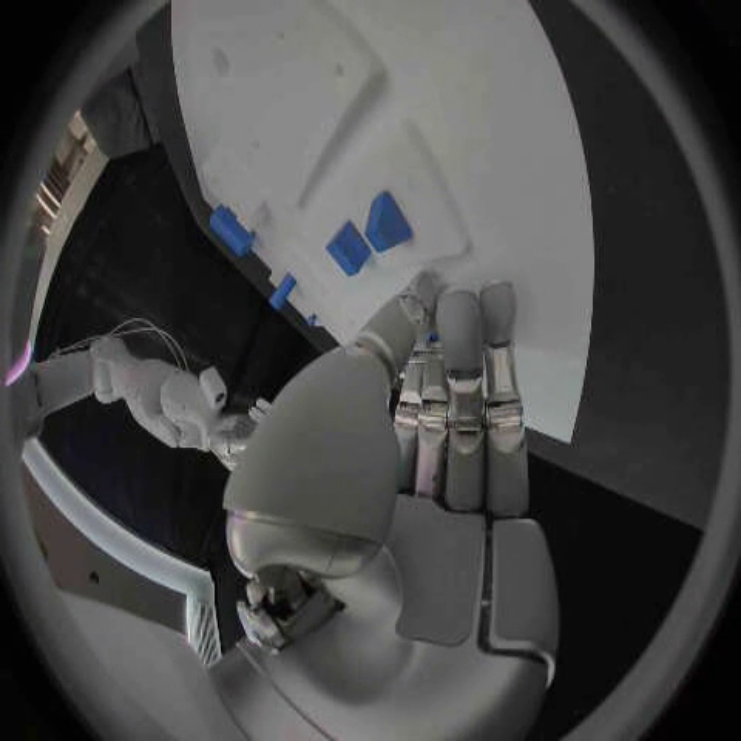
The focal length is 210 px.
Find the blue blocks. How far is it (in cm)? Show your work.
Pixel: (391, 224)
Opposite edges: (372, 201), (396, 246)
Apparent span = sqrt((396 - 372)**2 + (246 - 201)**2) = 51 px
Physical span ~ 2.0 cm
Distance = focal length * physical span / apparent span = 210 * 2.0 / 51 = 8.2 cm
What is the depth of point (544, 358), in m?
0.103
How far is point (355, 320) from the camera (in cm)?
25.0
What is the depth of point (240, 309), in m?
0.899
